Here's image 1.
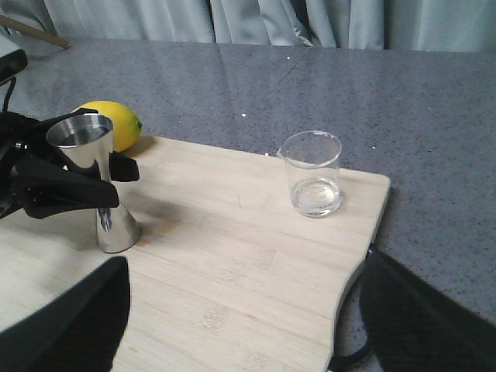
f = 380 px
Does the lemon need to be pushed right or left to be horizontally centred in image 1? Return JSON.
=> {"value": "right"}
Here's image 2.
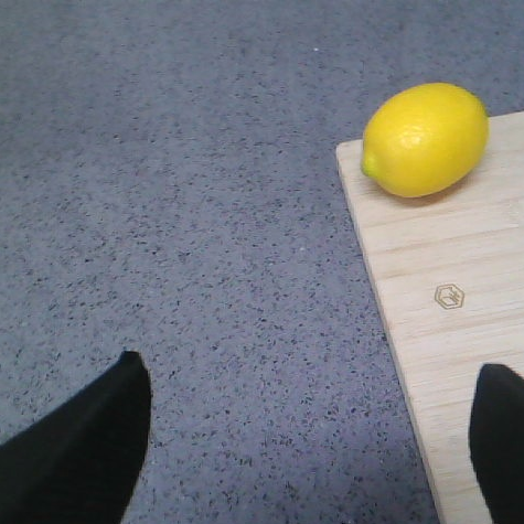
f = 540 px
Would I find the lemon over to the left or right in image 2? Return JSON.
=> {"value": "right"}
